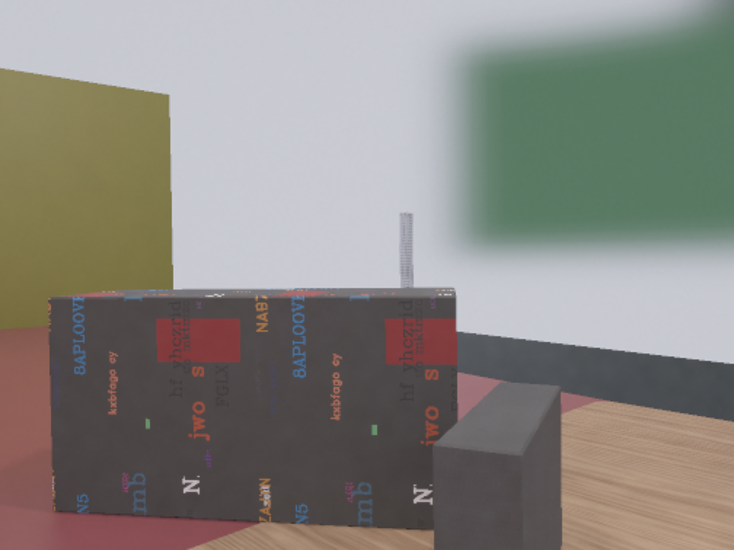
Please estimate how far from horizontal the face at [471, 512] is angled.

Around 90 degrees

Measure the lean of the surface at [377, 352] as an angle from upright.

Around 0 degrees

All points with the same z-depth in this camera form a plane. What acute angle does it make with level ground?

Around 88 degrees

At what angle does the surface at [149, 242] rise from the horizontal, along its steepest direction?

Around 90 degrees

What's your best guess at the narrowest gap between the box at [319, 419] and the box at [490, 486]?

Around 18mm

